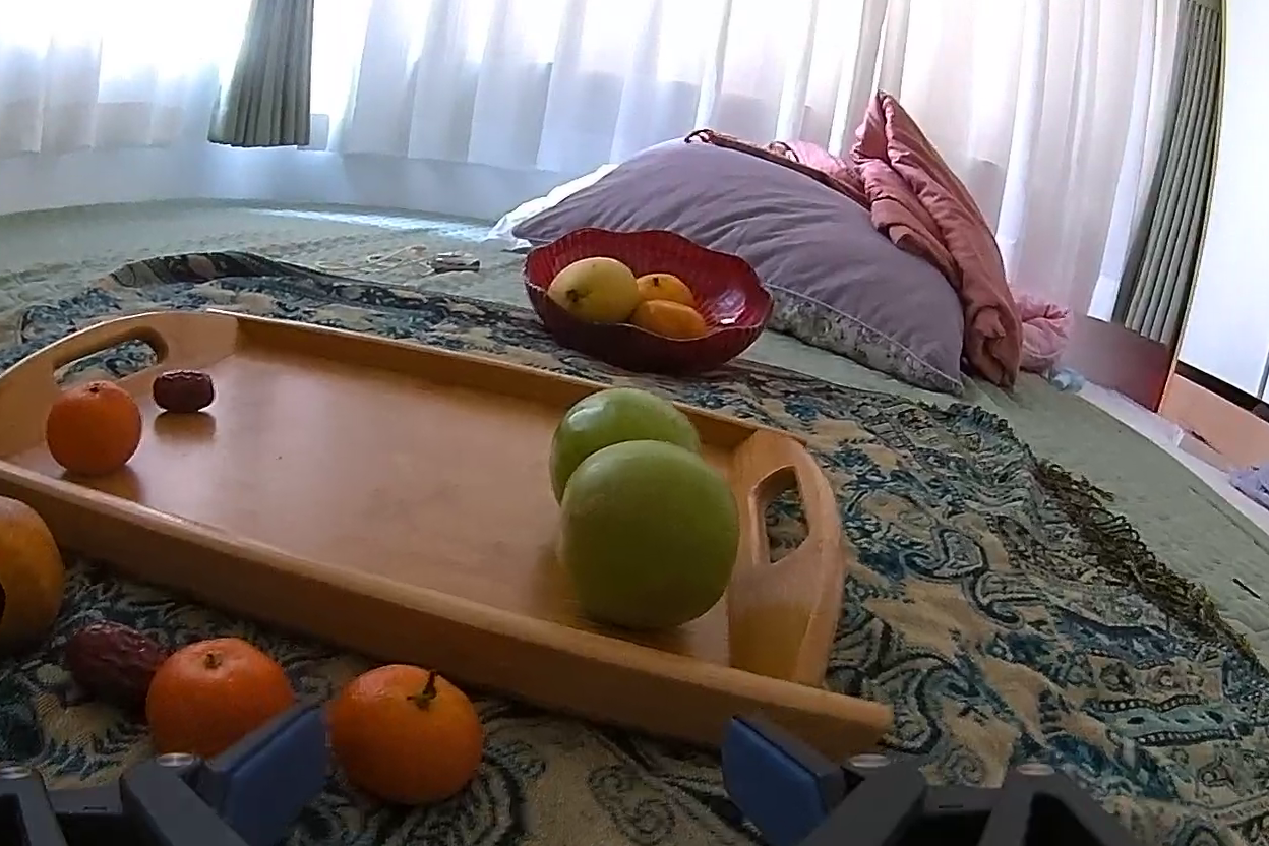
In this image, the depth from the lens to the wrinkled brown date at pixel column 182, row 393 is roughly 0.33 m.
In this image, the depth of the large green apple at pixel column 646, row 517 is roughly 0.22 m.
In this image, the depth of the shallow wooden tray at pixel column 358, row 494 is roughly 0.30 m.
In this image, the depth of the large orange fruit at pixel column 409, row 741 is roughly 0.16 m.
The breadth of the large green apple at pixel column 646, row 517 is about 0.05 m.
